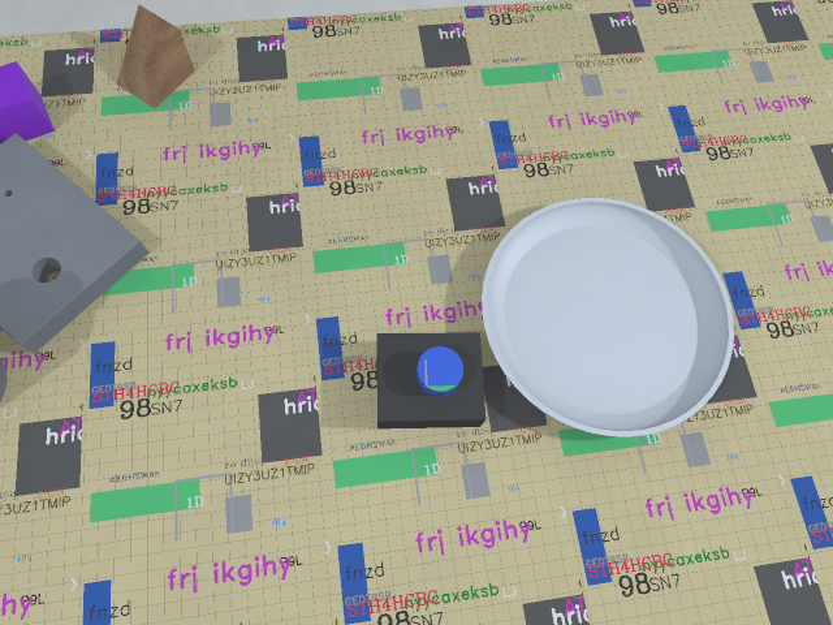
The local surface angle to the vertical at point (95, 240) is 90°.
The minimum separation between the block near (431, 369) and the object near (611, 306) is 0.006 m.
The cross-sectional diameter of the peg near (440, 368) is 0.032 m.
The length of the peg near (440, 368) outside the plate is 0.016 m.
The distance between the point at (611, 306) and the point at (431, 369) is 0.163 m.
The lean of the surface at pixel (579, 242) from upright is 90°.
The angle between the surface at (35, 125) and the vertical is 0°.
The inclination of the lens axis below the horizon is 69°.
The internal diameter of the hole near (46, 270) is 0.020 m.
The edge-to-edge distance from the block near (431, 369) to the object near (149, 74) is 0.283 m.
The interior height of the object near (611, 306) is 0.014 m.
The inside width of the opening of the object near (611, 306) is 0.186 m.
